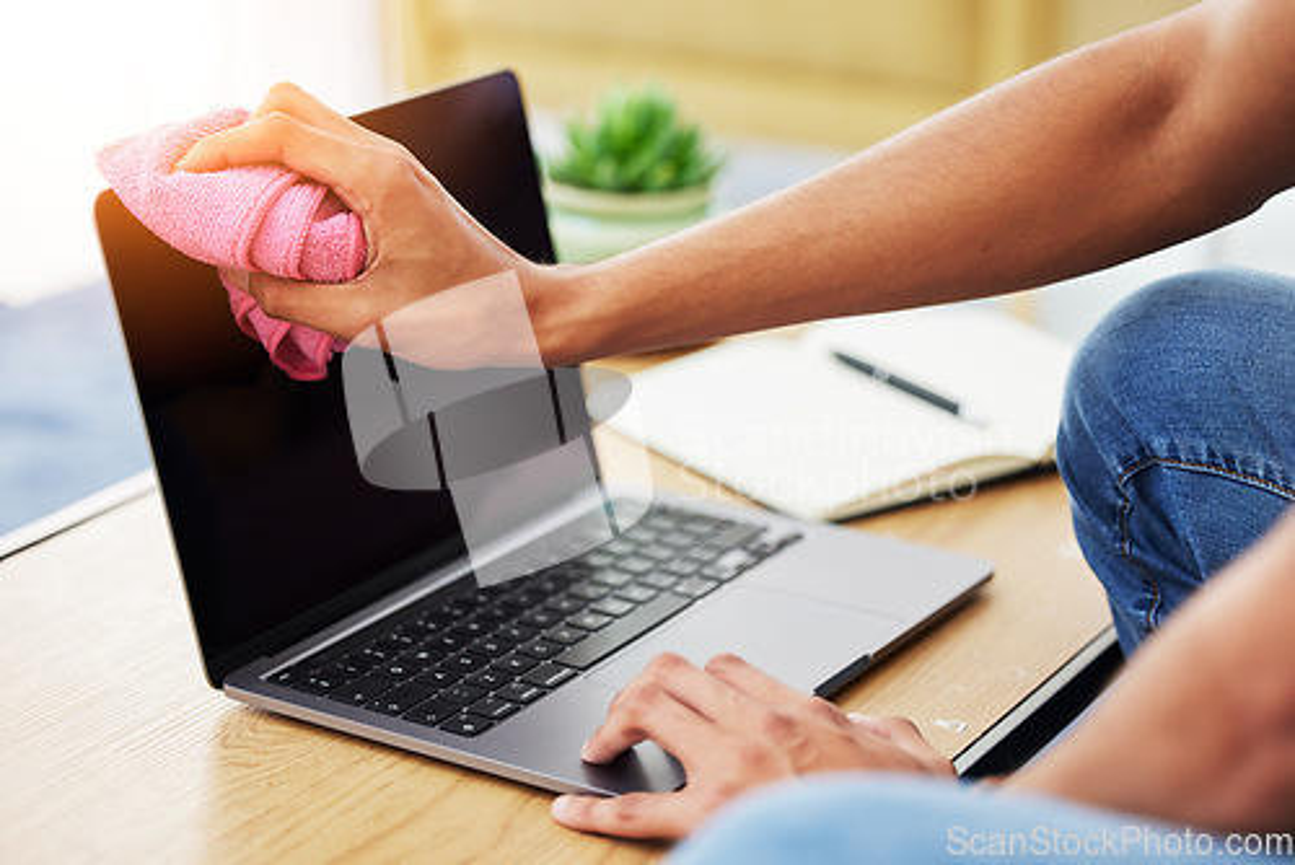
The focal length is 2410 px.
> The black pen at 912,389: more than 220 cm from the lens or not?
No.
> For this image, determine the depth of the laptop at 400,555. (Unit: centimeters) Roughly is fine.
103
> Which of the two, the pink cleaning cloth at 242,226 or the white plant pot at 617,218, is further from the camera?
white plant pot
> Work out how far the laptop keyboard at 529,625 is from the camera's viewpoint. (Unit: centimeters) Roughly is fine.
99
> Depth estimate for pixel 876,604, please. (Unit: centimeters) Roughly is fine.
101
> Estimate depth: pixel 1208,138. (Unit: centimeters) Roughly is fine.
98
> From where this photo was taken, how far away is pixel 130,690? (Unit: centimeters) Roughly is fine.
97
